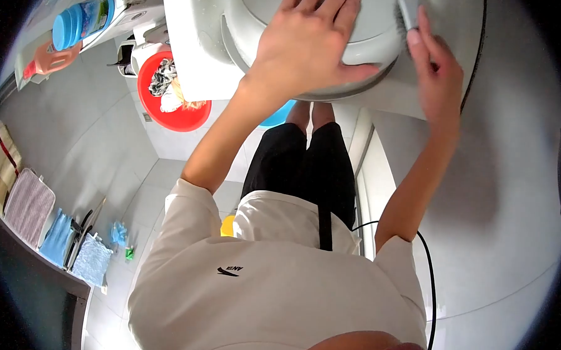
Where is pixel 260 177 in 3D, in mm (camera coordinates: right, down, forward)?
(-55, 7, 526)

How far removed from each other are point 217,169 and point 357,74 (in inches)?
9.34

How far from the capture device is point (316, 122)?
0.748 metres

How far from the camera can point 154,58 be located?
0.484 m

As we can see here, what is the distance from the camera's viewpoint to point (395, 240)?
0.938 feet

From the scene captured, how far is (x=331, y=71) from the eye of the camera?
176mm

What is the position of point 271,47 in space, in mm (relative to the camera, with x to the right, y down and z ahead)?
(-9, -129, 163)

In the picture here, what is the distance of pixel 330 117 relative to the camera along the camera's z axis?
76.7 cm

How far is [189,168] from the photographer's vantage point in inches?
11.41

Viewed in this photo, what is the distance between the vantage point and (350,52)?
0.174 meters

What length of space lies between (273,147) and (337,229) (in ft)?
1.119

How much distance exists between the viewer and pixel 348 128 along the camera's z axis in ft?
3.835

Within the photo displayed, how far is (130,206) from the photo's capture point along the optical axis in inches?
51.24

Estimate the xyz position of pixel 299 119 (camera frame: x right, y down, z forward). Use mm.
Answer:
(77, -230, 769)
